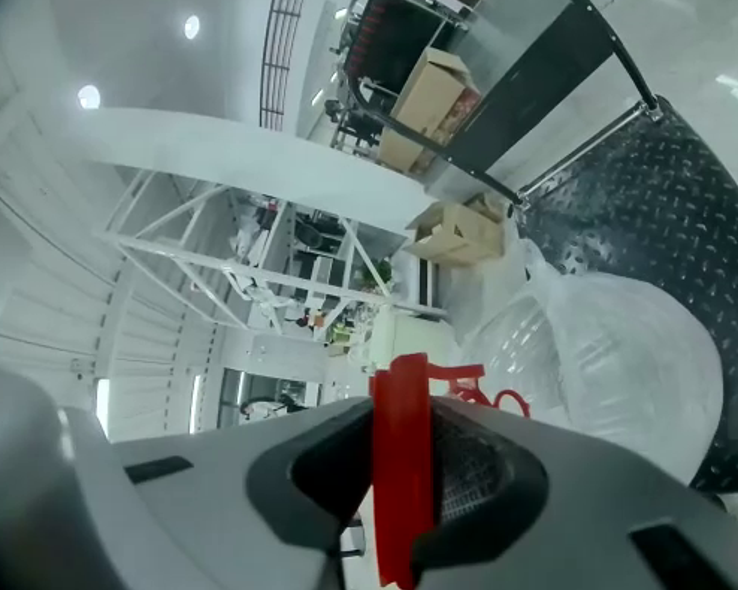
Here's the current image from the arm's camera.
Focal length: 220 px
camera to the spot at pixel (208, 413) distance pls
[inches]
180.7 inches or so.

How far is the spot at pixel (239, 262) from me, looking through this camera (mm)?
Maybe 1154 millimeters.

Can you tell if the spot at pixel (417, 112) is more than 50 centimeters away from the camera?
yes

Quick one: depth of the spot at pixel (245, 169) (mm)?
About 981 millimeters from the camera.

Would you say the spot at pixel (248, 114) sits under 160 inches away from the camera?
no

